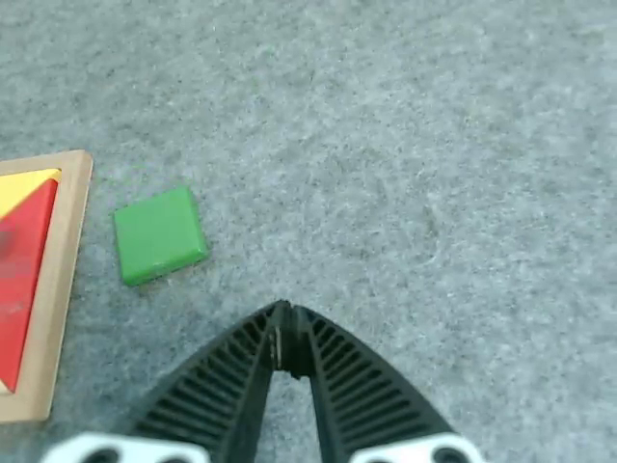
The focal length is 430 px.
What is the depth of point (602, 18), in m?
0.213
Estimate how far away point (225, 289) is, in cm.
17.8
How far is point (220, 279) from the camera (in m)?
0.181
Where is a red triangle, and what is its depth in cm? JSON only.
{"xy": [24, 226], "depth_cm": 19.4}
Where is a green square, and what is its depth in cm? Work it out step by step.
Location: (161, 240)
Edge pixels: (118, 250), (198, 221)
Size in pixels = sqrt((198 - 118)^2 + (250 - 221)^2) = 85 px
Actual size ≈ 3.5 cm
Distance = focal length * actual size / size in pixels = 430 * 3.5 / 85 = 17.7 cm
